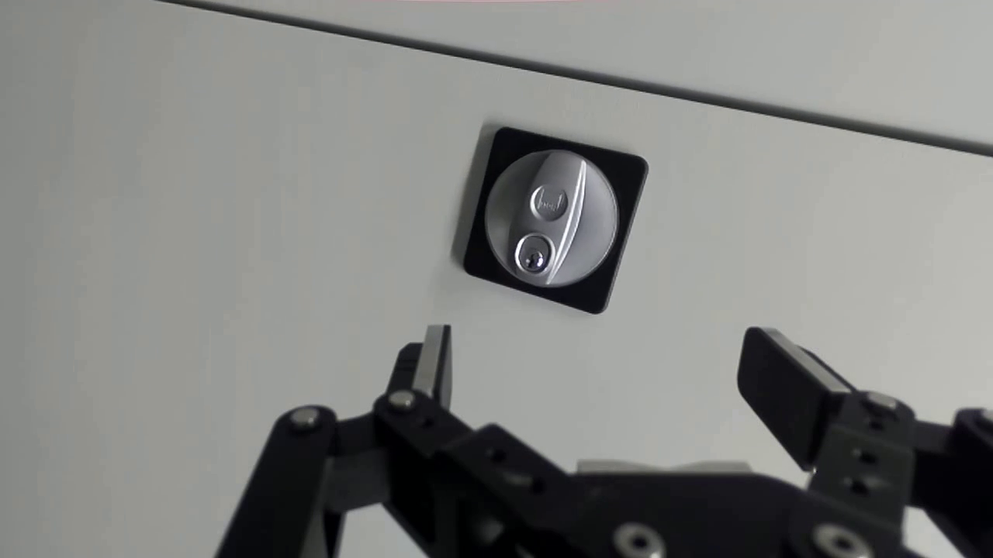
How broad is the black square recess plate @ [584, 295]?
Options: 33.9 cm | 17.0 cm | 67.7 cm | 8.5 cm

8.5 cm

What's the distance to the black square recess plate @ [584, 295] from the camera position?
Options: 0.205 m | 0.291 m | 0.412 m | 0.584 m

0.291 m

